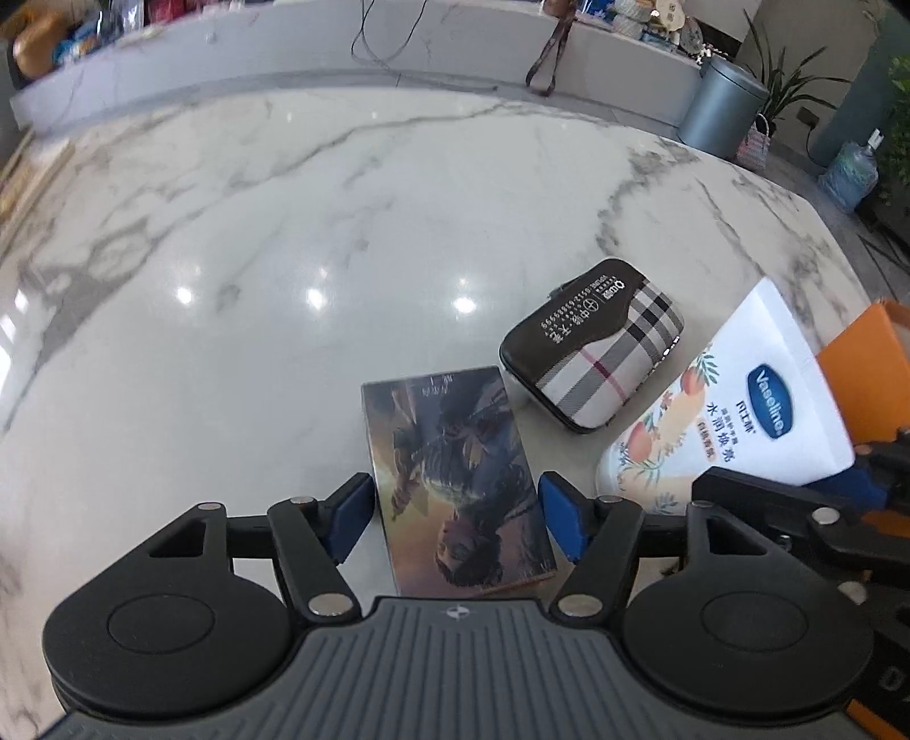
Q1. Suppose the right side of the image were blacked out. Would the plaid zip case near (595,361) be hidden?
A1. yes

Q2. For the plaid zip case near (595,361) to be deleted by the crop, which half of the frame should be trimmed off, left or right?
A2. right

